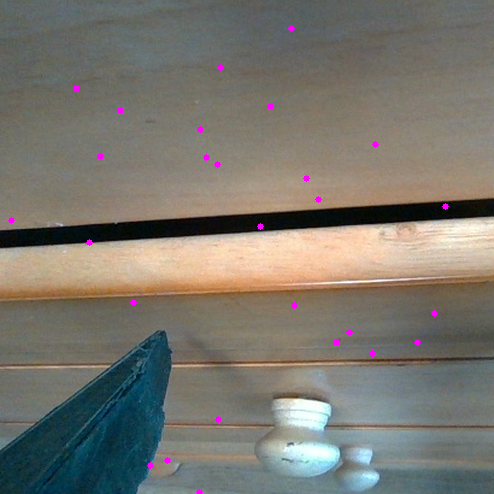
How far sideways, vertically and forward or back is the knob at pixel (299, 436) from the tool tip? 1.3 cm left / 4.3 cm down / 0.9 cm forward
